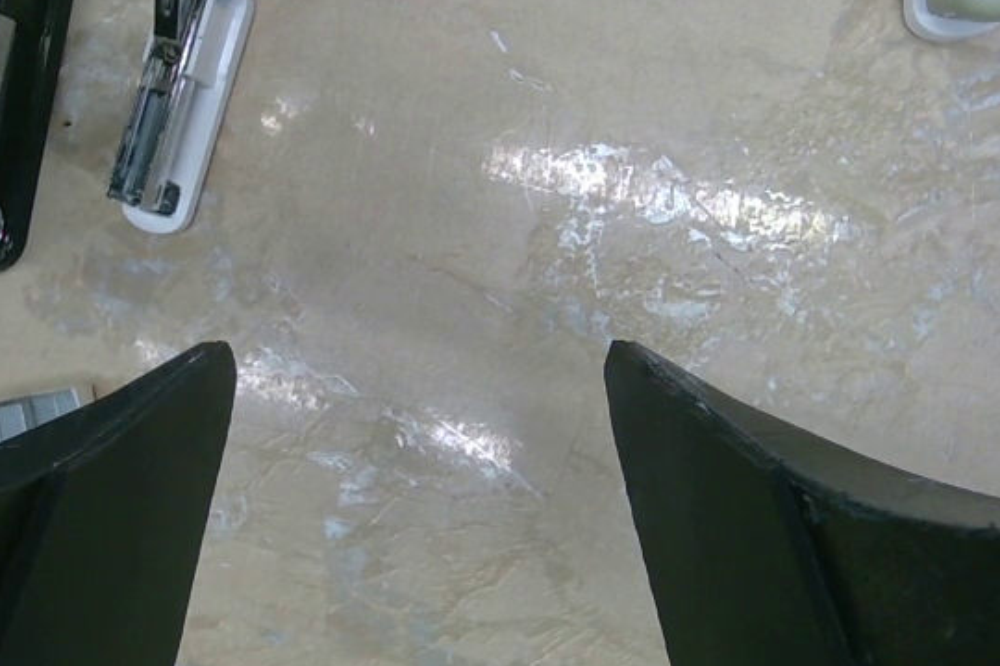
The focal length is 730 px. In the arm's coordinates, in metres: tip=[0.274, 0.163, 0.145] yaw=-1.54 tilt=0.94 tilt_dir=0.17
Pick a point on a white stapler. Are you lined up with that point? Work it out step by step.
White stapler: pixel (197, 74)
Where the gripper would land if lowered vertically: (487, 332)
Offset right in the picture ≈ -0.105 m
Offset up in the picture ≈ 0.097 m
Picture right, in the arm's axes = (cos(yaw), sin(yaw)) = (cos(-1.54), sin(-1.54)) = (0.031, -1.000)
Picture up, in the arm's axes = (-sin(yaw), cos(yaw)) = (1.000, 0.031)
Move = offset right × picture right + offset up × picture up = -0.105 × (0.031, -1.000) + 0.097 × (1.000, 0.031) = (0.094, 0.108) m
New position = tip + move = (0.274, 0.163) + (0.094, 0.108) = (0.368, 0.271) m
Length of the move = √(0.094² + 0.108²) = 0.143 m
Lined up (within 0.02 m)? 0.143 ≥ 0.02, so no
